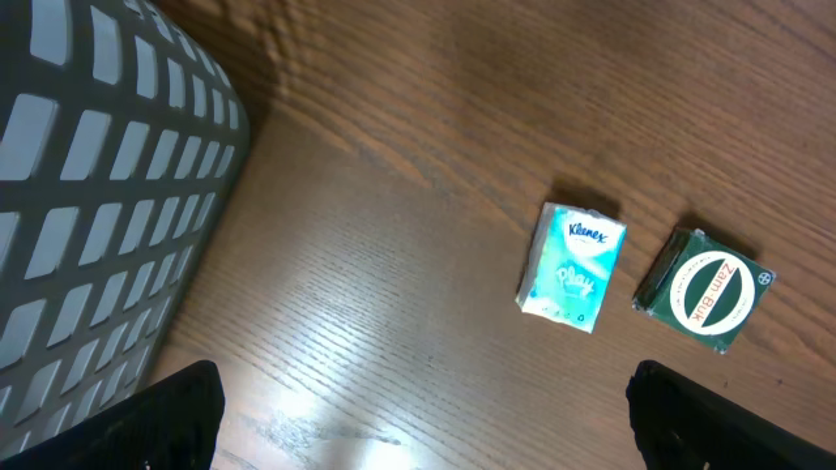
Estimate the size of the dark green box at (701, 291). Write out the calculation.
Physical size ≈ 6.2 cm
Edge pixels: (679, 330), (727, 248)
Size in pixels = √((727 - 679)² + (330 - 248)²) = 95 px
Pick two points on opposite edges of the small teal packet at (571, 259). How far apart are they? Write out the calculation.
Physical size ≈ 7.4 cm
Edge pixels: (552, 319), (587, 211)
Size in pixels = √((587 - 552)² + (319 - 211)²) = 114 px
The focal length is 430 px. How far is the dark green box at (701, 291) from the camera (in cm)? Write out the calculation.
Distance from the camera = focal length × physical size / size in pixels = 430 × 6.2 / 95 = 28.1 cm
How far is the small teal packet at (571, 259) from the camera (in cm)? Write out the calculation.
Distance from the camera = focal length × physical size / size in pixels = 430 × 7.4 / 114 = 27.9 cm
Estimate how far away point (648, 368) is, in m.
0.09
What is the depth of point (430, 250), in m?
0.31
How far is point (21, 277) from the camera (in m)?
0.14
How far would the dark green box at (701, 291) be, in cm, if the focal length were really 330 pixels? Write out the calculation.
Distance from the camera = focal length × physical size / size in pixels = 330 × 6.2 / 95 = 21.5 cm
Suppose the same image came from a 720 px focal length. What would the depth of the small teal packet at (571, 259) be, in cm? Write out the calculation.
Distance from the camera = focal length × physical size / size in pixels = 720 × 7.4 / 114 = 46.7 cm
